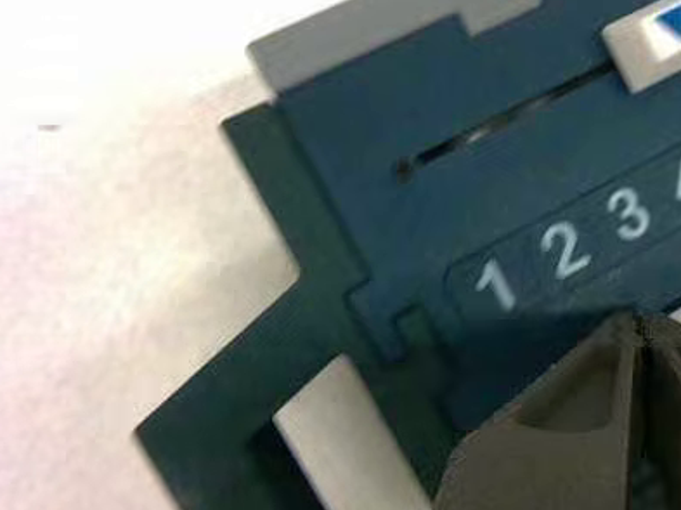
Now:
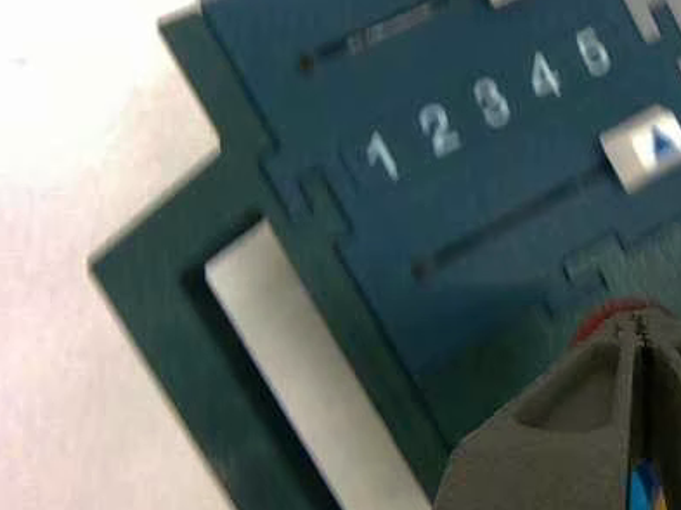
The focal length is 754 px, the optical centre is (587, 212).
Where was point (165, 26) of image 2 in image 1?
[229, 123]
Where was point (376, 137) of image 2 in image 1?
[492, 265]
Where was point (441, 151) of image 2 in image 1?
[565, 274]
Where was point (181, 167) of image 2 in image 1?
[235, 244]
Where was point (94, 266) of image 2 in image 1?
[139, 426]
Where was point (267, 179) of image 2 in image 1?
[353, 311]
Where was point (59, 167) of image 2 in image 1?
[98, 245]
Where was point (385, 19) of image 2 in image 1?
[500, 110]
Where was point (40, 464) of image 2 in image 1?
out of view
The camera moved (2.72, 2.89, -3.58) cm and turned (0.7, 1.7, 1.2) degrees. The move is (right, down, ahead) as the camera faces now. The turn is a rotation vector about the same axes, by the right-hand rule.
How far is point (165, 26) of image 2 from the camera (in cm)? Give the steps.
In image 1: (229, 123)
Lens distortion: small
Corrected for the turn = (229, 123) rotated by (-0.7, -1.7, -1.2) degrees = (200, 139)
Disparity in y = 139 - 26 = 113 px
Pixels from centre = 139 - 212 = -73 px
Depth = (focal length * move down - pixels from centre * move ahead) / disparity = (754 * 2.89 - (-73) * (-3.58)) / 113 = (2179.06 - 261.34) / 113 = 1917.72 / 113 = 17.0 cm
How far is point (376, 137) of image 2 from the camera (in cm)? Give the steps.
In image 1: (492, 265)
Lens distortion: small
Corrected for the turn = (492, 265) rotated by (-0.7, -1.7, -1.2) degrees = (470, 277)
Disparity in y = 277 - 137 = 140 px
Pixels from centre = 277 - 212 = 65 px
Depth = (focal length * move down - pixels from centre * move ahead) / disparity = (754 * 2.89 - 65 * (-3.58)) / 140 = (2179.06 - (-232.7)) / 140 = 2411.76 / 140 = 17.2 cm
